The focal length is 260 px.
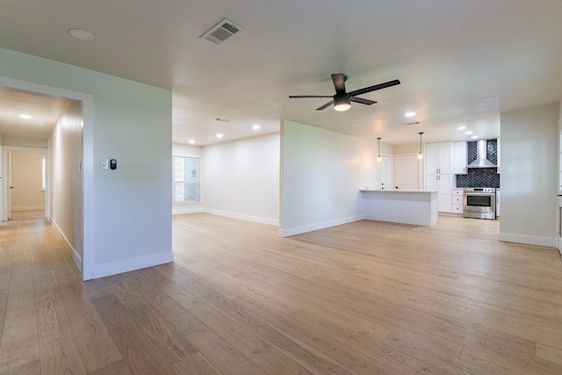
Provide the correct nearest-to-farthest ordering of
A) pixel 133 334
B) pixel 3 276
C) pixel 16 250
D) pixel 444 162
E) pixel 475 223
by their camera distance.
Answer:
pixel 133 334
pixel 3 276
pixel 16 250
pixel 475 223
pixel 444 162

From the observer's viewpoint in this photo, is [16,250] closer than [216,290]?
No

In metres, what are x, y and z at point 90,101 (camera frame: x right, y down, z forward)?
(-2.26, -1.02, 3.14)

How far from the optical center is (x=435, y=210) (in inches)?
280

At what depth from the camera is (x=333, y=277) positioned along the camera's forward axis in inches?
126

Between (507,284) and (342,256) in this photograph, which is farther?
(342,256)

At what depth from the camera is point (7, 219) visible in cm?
748

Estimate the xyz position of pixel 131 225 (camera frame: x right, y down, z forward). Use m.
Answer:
(-1.96, 0.50, 3.47)

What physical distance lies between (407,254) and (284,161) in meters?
2.87

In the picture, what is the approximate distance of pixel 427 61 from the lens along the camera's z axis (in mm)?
2873

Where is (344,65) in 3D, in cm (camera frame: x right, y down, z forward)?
(72, -138, 298)

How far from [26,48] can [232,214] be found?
628 cm

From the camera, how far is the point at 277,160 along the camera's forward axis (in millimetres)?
7016

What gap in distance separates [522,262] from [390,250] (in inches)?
68.5

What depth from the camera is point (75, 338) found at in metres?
1.98

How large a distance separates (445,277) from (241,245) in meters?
3.15

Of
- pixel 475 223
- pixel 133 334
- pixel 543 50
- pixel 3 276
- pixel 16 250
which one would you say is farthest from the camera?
pixel 475 223

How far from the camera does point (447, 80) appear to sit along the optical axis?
3.41 m

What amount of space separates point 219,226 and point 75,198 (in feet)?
11.3

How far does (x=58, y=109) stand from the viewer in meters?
4.78

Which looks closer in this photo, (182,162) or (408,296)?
(408,296)

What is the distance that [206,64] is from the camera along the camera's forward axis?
2969mm

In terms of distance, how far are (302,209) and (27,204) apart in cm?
1041
